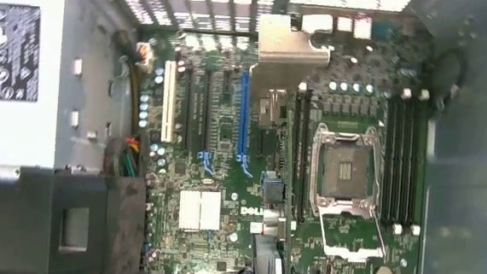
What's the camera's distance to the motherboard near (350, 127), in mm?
Estimated at 373 mm.
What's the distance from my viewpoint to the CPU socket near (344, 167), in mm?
373 mm from the camera.
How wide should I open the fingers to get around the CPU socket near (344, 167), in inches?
My estimate is 3.1 in.
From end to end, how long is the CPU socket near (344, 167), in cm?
It comes to about 13.7 cm.
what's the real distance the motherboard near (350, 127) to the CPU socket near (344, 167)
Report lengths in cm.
Straight line: 4.5 cm.
